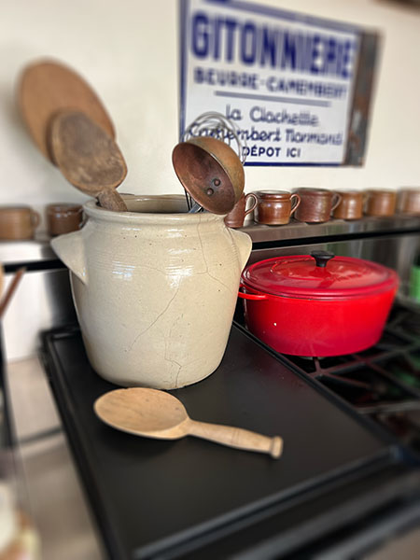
> How wide is the cream stoneware crock seen at <154, 290>, so I know how far to open the claw?
approximately 27.8 cm
> What's nearer the camera in this picture, the dutch oven lid seen at <318, 277> or the wooden spoon seen at <172, 421>?
the wooden spoon
> Which sits in front relative to the camera, the brown stoneware mug seen at <316, 204> or the cream stoneware crock seen at <154, 290>?
the cream stoneware crock
> What gripper opening do I need for the brown stoneware mug seen at <316, 204>?
approximately 9.9 cm
> Please, the length of the wooden spoon seen at <172, 421>?
approximately 26.1 cm
> How big is the dutch oven lid seen at <318, 277> along its longest side?
approximately 28.4 cm
> If you measured straight from the dutch oven lid seen at <318, 277> to the cream stoneware crock seen at <154, 290> with a ruler, what would you get?
approximately 35.5 cm
